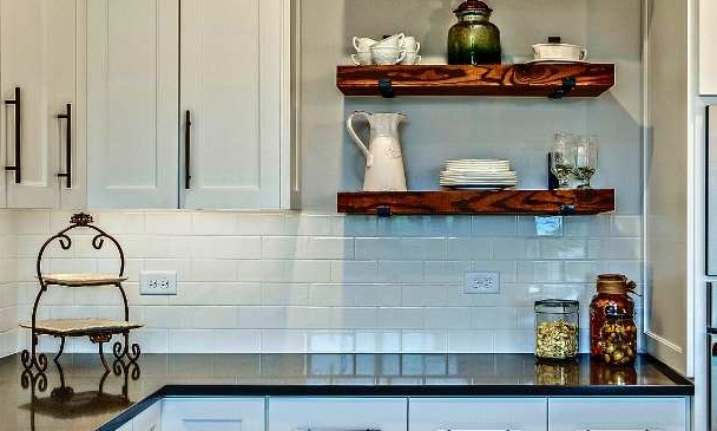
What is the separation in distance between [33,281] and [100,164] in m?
0.64

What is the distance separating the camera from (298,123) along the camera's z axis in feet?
11.1

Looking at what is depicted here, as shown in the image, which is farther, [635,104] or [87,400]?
[635,104]

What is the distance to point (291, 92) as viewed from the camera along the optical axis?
3169 mm

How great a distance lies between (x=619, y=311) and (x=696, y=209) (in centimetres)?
52

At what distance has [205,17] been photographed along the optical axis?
3.08 m

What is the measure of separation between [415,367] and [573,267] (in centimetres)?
72

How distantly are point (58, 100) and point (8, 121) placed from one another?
0.37m

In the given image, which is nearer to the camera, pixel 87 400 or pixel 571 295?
pixel 87 400

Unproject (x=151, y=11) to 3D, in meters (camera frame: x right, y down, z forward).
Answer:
(-0.66, -0.65, 3.10)

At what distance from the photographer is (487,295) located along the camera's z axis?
11.1ft

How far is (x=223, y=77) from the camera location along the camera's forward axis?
10.1 ft

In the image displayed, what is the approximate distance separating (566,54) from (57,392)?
1864mm

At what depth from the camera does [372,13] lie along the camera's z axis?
341 centimetres

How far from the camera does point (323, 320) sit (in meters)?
3.42

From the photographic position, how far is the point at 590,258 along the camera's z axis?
335 centimetres

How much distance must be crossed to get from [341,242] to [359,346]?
0.37 metres

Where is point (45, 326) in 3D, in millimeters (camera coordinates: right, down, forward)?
(-921, 327, 2882)

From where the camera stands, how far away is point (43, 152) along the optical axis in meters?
2.78

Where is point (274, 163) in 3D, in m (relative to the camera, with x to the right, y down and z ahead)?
(-0.27, -0.17, 3.08)

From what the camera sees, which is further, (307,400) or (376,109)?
(376,109)
